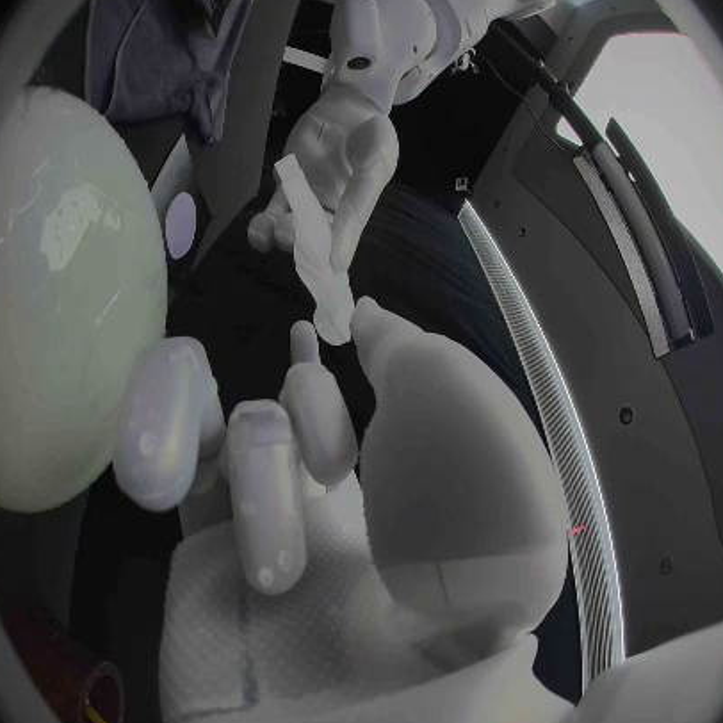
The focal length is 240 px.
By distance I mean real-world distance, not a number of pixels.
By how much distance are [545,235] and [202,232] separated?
196.0cm

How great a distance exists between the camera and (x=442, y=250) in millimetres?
1732

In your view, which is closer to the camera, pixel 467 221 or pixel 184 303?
pixel 184 303

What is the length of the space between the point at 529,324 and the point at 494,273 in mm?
577

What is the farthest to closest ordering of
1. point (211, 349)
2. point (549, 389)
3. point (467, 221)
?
1. point (467, 221)
2. point (549, 389)
3. point (211, 349)

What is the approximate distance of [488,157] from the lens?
204.3 centimetres

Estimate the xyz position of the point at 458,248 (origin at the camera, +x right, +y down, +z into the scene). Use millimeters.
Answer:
(851, -810, 1931)

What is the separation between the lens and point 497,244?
182.1 cm

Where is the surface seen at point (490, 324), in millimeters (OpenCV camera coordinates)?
(883, -210, 1494)

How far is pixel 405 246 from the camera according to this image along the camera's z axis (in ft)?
4.848

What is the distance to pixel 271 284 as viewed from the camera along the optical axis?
87.6cm

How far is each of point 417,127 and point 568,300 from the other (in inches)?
75.65

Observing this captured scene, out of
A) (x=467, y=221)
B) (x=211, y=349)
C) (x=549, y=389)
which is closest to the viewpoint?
(x=211, y=349)

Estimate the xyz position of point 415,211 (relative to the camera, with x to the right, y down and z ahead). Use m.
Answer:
(0.472, -1.069, 1.933)

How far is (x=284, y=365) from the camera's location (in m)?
0.734

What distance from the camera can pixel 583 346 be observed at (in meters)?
1.014

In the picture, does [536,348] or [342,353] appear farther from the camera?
[536,348]

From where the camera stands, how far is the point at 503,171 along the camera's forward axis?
5.986 ft

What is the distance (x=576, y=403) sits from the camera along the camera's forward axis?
3.298ft

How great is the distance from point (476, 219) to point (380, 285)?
172.4 cm

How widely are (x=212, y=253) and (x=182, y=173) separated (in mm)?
687

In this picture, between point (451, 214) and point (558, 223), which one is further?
point (451, 214)

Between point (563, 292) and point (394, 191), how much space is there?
1.542m
